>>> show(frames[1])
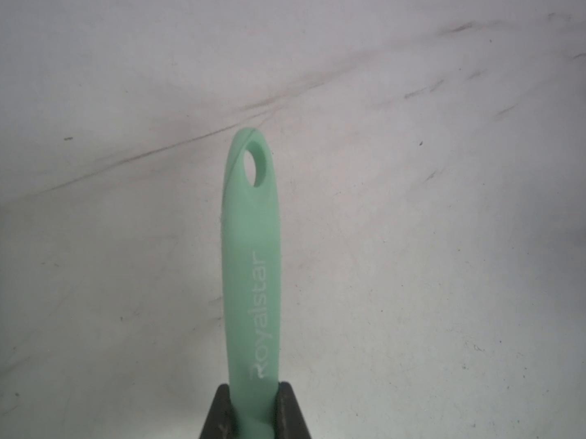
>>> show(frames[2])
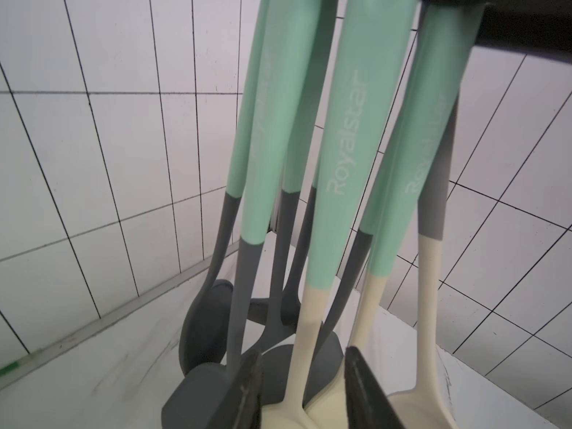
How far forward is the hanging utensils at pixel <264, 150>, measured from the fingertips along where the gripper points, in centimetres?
~2.4 cm
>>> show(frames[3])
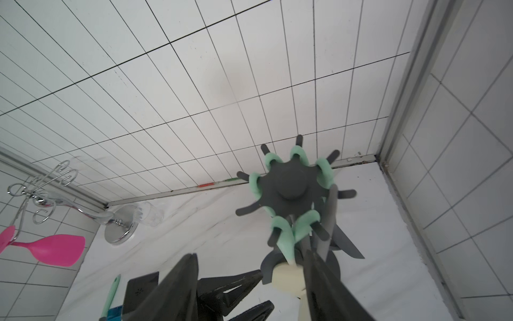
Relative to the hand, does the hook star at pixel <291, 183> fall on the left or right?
Right
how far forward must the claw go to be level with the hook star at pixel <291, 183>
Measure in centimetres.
~6.8 cm
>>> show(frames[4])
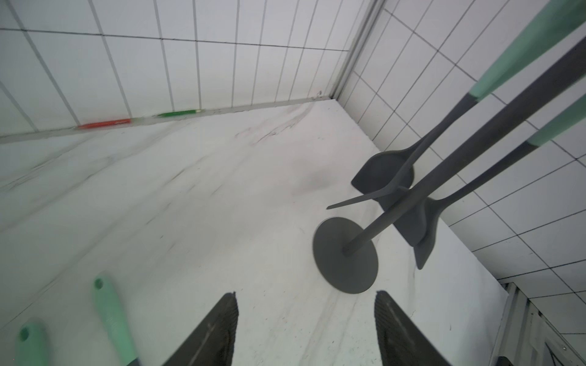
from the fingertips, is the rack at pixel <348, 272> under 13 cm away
No
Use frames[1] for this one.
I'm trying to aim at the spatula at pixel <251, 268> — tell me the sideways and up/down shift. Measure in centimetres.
Left 0.1 cm / up 4.7 cm
